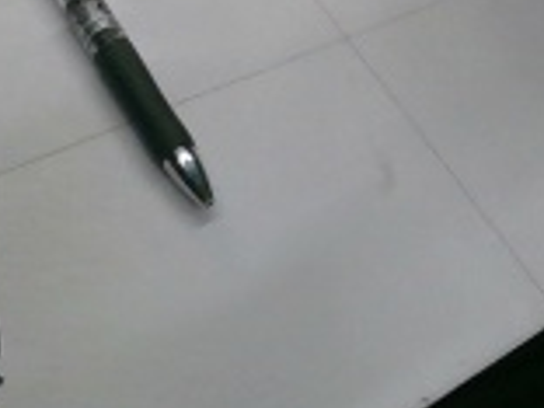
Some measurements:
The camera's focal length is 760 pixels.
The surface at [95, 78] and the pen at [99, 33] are 0.5in apart.
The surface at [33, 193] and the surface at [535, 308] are 5.5in apart.
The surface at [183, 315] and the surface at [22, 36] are 3.7in apart.
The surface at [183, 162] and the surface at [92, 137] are 1.1in apart.
